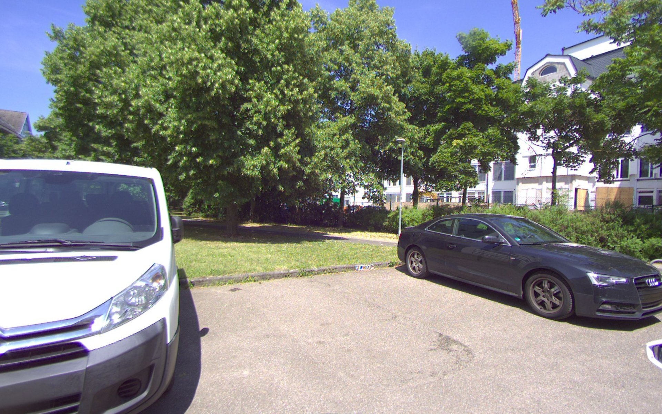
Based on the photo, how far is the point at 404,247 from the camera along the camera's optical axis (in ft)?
24.6

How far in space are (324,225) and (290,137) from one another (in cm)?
963

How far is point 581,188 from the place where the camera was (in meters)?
41.7

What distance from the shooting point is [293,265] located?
7382mm

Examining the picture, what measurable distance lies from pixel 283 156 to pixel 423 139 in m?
9.44

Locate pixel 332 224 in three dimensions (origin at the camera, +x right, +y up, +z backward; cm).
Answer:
(-6, -93, -2235)

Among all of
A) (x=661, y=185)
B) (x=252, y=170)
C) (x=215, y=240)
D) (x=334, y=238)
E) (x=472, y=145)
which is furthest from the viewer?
(x=661, y=185)

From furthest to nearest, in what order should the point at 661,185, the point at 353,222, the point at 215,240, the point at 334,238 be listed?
the point at 661,185 > the point at 353,222 > the point at 334,238 > the point at 215,240

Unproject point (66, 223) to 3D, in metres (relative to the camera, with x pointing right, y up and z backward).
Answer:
(-2.90, -0.15, -3.69)

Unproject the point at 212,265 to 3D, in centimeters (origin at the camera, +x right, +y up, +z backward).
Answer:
(-245, -110, -690)

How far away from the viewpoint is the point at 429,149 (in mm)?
18978

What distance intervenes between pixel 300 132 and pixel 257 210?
14478mm

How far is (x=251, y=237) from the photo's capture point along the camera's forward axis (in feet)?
43.8

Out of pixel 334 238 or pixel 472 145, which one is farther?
pixel 472 145

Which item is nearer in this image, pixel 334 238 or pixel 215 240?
pixel 215 240

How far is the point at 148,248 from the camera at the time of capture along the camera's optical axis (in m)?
2.54

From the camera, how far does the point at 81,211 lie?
14.4 feet

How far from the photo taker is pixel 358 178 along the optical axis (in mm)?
17904

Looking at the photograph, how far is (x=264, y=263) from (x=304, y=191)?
25.1 feet

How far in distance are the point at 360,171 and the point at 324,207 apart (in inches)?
223

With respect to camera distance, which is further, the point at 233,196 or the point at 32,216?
the point at 233,196

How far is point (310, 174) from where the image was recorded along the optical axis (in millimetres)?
12417

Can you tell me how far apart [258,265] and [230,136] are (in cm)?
600
